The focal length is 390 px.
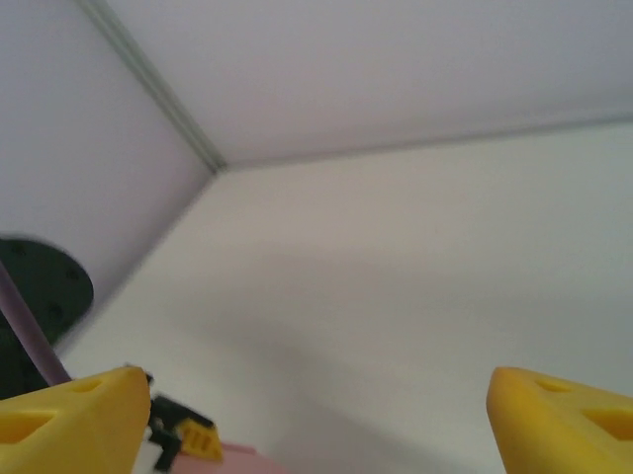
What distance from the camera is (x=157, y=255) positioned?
78.5cm

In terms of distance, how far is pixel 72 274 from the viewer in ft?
0.709

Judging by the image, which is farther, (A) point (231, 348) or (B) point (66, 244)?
(B) point (66, 244)

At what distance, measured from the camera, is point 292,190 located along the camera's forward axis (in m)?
0.697

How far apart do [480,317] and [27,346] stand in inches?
13.56

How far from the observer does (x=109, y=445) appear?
0.253 feet

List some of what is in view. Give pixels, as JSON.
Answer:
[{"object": "pink box", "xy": [245, 460]}]

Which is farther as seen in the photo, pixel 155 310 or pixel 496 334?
pixel 155 310

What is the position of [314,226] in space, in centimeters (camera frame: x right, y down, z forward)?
(-0.7, -1.5, 59.0)

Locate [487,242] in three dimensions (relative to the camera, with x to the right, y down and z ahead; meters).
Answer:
(0.183, 0.006, 0.418)

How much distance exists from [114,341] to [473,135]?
25.98 inches

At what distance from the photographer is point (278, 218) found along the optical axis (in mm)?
654

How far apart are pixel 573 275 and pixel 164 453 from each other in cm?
35.4

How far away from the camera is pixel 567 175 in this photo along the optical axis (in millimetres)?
427

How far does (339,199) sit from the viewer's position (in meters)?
0.604

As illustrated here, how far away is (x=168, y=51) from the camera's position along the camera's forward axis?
770 mm

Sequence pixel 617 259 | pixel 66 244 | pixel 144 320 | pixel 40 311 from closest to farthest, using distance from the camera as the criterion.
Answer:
pixel 40 311, pixel 617 259, pixel 144 320, pixel 66 244

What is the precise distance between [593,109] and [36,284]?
23.22 inches
